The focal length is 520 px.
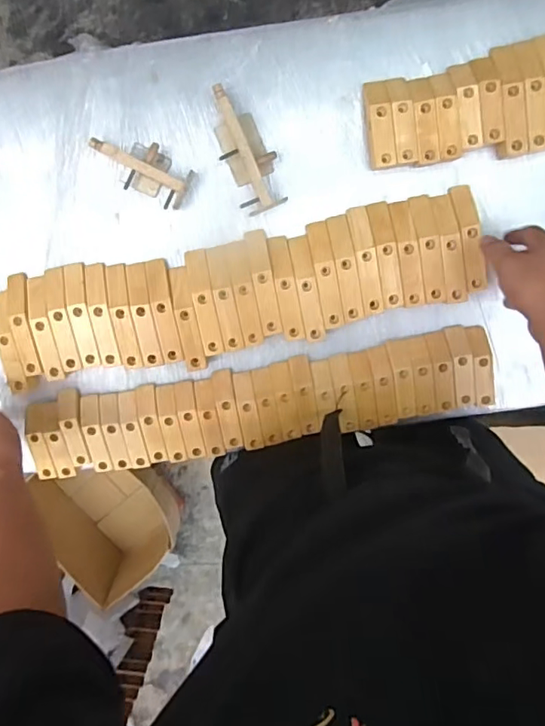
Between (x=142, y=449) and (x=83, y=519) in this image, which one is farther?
(x=83, y=519)

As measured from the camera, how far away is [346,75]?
0.60 m

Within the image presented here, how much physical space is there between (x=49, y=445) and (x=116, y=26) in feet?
3.45

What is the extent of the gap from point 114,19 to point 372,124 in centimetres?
94.8

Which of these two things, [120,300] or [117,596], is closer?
[120,300]

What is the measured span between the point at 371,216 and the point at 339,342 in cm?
16.1

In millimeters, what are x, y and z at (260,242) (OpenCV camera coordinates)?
(-15, -147, 621)

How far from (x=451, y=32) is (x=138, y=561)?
1412 mm

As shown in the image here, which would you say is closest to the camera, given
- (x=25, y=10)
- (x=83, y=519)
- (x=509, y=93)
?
(x=509, y=93)

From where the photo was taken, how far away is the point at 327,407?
0.67 m

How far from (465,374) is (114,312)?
1.458 ft

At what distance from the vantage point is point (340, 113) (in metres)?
0.60

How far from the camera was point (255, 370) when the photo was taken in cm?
66.4

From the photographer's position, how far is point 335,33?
588mm

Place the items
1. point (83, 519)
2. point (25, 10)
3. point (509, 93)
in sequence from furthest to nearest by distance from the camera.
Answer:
point (83, 519) > point (25, 10) > point (509, 93)

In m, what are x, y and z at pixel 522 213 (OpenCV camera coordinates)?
(0.307, -0.185, 0.637)

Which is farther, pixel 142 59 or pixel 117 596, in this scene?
pixel 117 596

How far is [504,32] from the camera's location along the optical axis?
0.59m

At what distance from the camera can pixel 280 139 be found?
0.60 m

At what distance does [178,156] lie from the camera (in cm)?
60.0

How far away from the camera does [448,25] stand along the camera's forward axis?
594mm

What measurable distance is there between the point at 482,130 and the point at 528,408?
35.0 cm

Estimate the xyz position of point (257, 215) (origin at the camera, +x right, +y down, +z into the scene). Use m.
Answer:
(-0.018, -0.179, 0.614)
